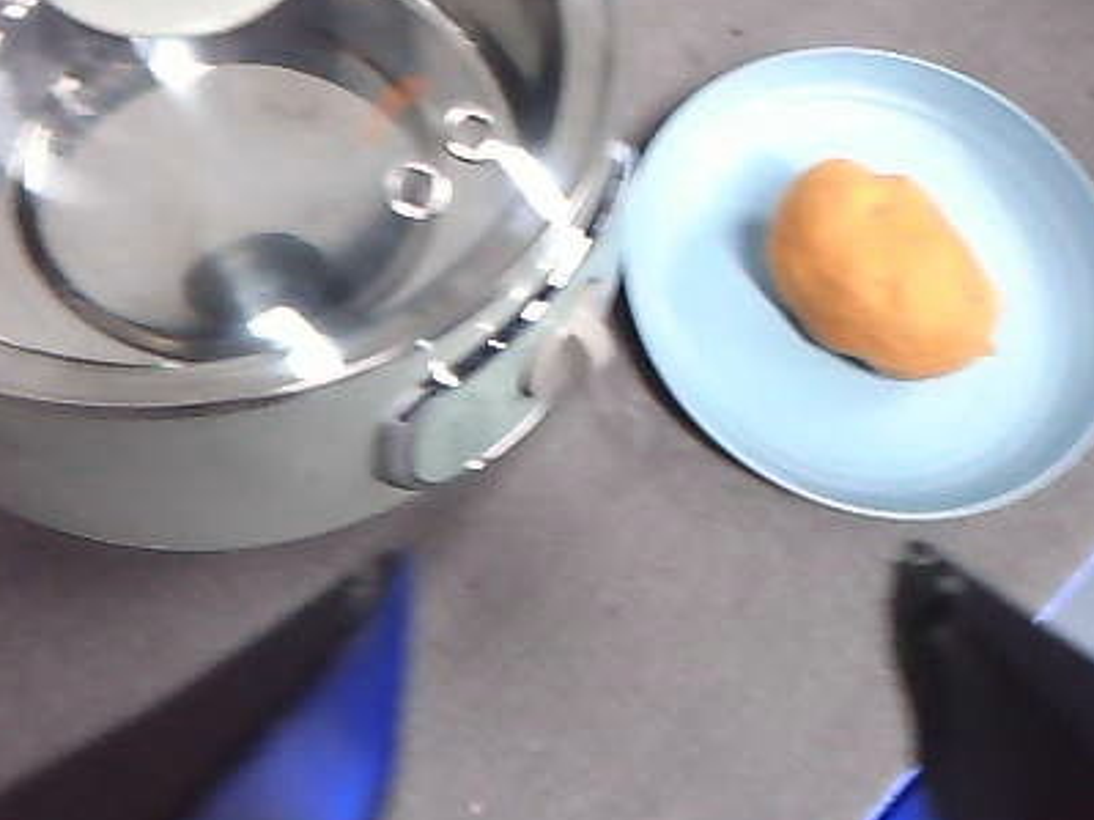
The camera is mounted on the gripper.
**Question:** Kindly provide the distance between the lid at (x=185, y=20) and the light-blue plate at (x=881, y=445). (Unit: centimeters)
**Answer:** 27.9 cm

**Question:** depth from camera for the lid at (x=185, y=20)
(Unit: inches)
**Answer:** 12.0 in

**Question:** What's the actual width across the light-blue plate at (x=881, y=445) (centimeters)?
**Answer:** 20.1 cm

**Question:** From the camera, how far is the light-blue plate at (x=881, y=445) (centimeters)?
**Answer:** 46.2 cm

